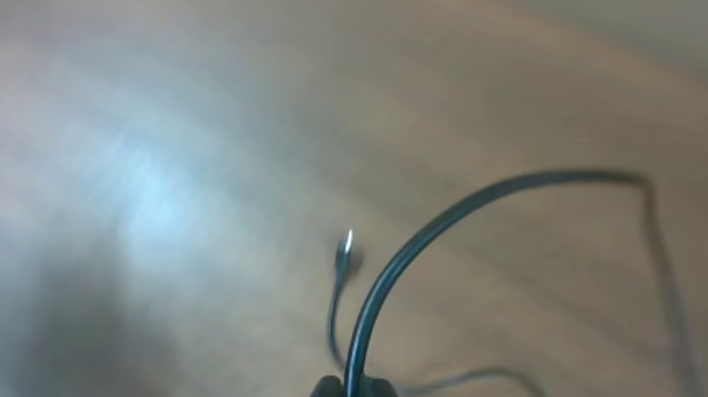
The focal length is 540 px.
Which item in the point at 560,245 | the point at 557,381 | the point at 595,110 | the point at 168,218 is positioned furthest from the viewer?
the point at 595,110

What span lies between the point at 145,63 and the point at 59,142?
96mm

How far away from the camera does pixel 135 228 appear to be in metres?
0.390

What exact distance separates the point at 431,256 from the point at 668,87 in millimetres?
242

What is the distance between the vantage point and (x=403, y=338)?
1.131ft

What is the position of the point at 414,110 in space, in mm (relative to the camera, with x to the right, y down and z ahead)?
(48, -69, 426)

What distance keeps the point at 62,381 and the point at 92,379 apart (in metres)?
0.020

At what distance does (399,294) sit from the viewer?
1.173 ft

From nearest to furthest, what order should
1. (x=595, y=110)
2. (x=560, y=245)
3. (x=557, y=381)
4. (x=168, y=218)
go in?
(x=557, y=381) → (x=560, y=245) → (x=168, y=218) → (x=595, y=110)

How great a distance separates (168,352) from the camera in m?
0.347

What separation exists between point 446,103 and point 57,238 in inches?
12.16

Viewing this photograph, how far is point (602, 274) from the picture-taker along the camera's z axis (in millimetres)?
358

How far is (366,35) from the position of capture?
0.465 meters

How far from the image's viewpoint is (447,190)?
0.392 meters

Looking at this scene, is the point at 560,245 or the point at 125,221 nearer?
the point at 560,245

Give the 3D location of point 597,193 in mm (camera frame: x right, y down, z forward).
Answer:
(175, -4, 385)

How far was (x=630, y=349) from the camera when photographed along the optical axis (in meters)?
0.334

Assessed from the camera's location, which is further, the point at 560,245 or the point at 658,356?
the point at 560,245

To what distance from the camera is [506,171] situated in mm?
397

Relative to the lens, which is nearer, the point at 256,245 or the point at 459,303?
the point at 459,303

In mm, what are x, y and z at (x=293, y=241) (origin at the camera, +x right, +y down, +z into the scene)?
(-42, 30, 379)

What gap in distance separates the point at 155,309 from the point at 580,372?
0.278 metres

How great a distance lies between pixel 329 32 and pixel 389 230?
19.4 centimetres
